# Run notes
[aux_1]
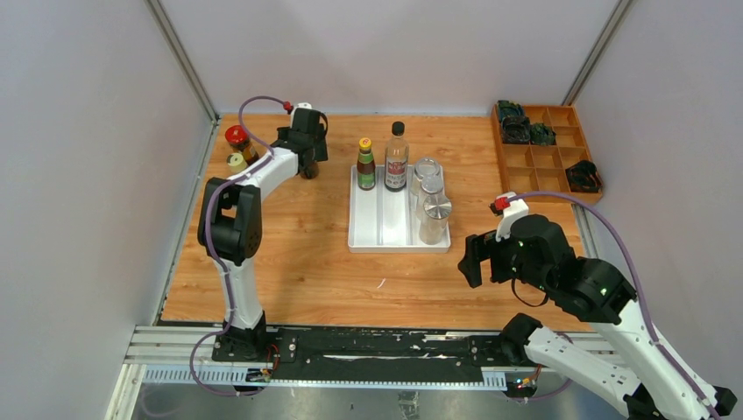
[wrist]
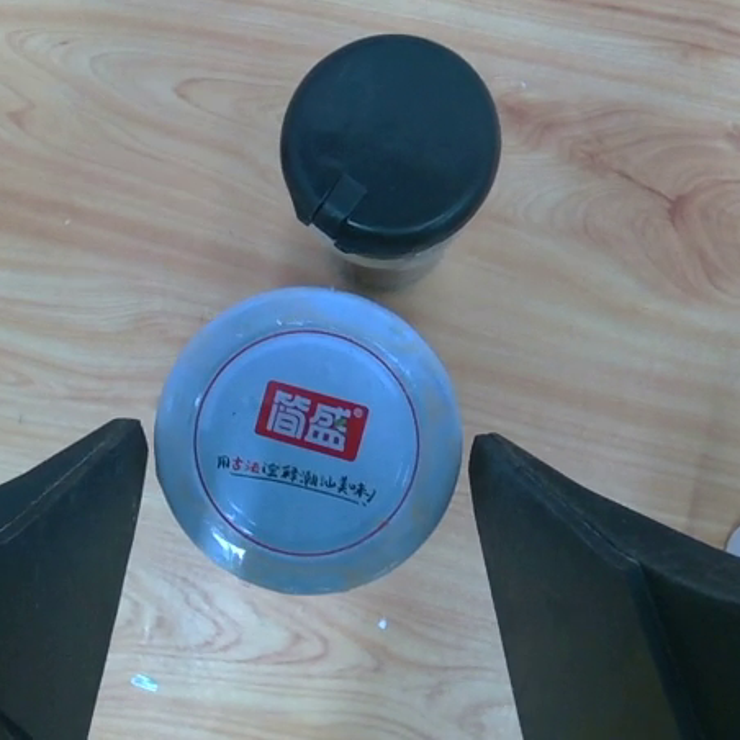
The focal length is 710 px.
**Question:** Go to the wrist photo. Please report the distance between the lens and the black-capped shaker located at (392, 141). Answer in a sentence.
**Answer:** The picture puts the black-capped shaker located at (392, 141) at a depth of 5.1 inches.

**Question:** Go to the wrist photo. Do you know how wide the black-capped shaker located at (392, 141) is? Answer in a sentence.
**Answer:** The black-capped shaker located at (392, 141) has a width of 1.6 inches.

